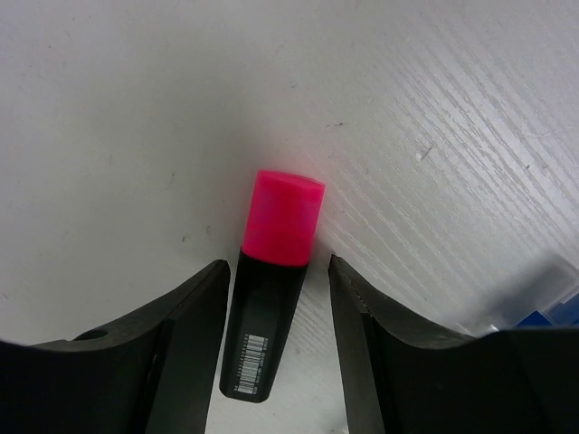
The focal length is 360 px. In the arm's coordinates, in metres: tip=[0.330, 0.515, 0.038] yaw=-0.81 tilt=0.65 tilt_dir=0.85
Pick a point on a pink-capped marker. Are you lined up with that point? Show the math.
Pink-capped marker: pixel (271, 298)
Spot straight below the gripper: (278, 265)
Error right in the picture ≈ -0.002 m
Error up in the picture ≈ -0.009 m
Picture right, in the arm's axes = (cos(yaw), sin(yaw)) = (cos(-0.81), sin(-0.81)) = (0.689, -0.724)
Picture up, in the arm's axes = (-sin(yaw), cos(yaw)) = (0.724, 0.689)
Move = error right × picture right + error up × picture up = -0.002 × (0.689, -0.724) + (-0.009) × (0.724, 0.689) = (-0.008, -0.005) m
Goal = tip + move = (0.330, 0.515) + (-0.008, -0.005) = (0.322, 0.510) m
Length of the move = √((-0.008)² + (-0.005)²) = 0.009 m
Lined up (within 0.02 m)? 0.009 < 0.02, so yes
